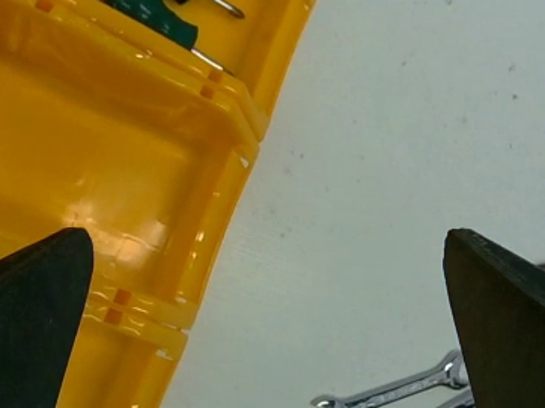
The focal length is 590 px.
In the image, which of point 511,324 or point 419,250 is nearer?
point 511,324

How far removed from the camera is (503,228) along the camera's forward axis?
1.639 feet

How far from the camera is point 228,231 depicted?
1.269 ft

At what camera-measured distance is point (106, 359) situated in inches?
13.37

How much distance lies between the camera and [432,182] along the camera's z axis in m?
0.47

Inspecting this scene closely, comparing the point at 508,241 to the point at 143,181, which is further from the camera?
the point at 508,241

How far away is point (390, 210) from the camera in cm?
44.8

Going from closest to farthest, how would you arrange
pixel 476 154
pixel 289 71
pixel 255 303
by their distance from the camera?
pixel 255 303
pixel 289 71
pixel 476 154

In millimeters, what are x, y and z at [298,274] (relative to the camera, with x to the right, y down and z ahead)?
(18, 48, 408)

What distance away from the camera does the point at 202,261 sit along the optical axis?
336mm

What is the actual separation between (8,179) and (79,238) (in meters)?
0.21

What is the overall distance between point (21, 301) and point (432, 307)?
1.280 ft

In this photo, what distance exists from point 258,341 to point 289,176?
0.11 meters

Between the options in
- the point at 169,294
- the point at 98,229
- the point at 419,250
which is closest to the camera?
the point at 169,294

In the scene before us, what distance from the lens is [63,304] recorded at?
135mm

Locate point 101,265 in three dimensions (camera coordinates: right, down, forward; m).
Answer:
(-0.100, 0.036, 0.348)

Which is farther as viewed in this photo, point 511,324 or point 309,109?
point 309,109

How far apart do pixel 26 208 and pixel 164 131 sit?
0.09m

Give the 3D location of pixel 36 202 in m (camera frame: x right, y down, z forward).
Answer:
(-0.133, -0.001, 0.334)

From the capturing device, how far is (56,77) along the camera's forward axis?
1.116 ft

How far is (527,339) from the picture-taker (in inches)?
3.83

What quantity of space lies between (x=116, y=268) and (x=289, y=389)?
0.14 m

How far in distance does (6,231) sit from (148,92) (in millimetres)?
109
